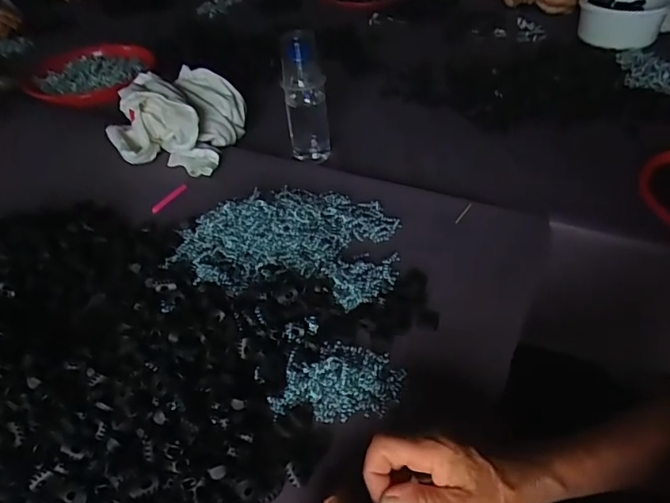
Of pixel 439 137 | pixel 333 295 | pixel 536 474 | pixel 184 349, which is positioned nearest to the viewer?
pixel 536 474

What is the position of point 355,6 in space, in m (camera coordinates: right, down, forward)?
(0.050, -0.579, 1.216)

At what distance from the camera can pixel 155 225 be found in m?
0.66

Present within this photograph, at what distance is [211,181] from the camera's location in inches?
29.17

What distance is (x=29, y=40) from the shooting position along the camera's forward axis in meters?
1.28

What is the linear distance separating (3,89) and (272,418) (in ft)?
3.10

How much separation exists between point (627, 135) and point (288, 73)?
54.5 cm

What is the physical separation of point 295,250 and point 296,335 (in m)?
0.12

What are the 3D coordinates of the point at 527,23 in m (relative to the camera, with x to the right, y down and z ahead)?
(0.428, -0.508, 1.142)

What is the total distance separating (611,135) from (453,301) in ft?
1.60

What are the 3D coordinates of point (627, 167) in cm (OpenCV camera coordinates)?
(45.7, -13.1, 79.7)

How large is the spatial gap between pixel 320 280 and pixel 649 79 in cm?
74.9

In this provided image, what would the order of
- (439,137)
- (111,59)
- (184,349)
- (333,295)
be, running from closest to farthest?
(184,349) → (333,295) → (439,137) → (111,59)

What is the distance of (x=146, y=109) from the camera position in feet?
2.55

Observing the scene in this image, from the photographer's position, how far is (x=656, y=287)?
0.62 meters

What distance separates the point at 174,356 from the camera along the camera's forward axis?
45.9cm

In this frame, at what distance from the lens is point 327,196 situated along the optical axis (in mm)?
684

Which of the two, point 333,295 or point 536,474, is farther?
point 333,295

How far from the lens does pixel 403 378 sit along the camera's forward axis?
469 millimetres

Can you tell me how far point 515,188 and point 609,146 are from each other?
0.534 feet

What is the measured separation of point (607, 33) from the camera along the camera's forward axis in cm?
98.1

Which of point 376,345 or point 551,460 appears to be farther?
point 376,345

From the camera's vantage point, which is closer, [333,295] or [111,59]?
[333,295]
